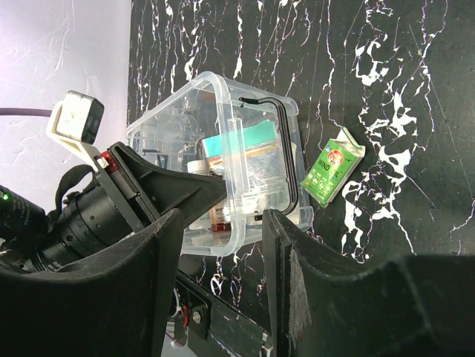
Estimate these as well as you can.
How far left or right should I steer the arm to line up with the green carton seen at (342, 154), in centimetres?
10.8 cm to the right

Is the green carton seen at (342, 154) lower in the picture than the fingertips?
no

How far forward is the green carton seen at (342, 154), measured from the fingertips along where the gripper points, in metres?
around 0.109 m

